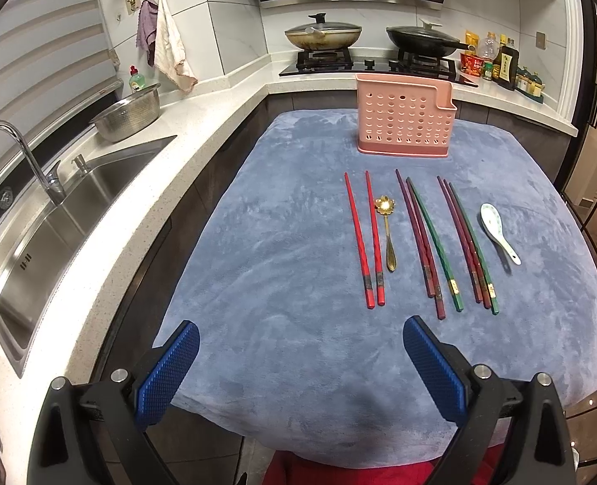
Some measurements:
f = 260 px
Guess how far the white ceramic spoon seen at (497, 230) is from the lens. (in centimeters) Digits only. 28.3
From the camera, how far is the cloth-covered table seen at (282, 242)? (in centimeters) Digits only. 33.0
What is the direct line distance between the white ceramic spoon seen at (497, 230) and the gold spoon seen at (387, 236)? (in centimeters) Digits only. 17.3
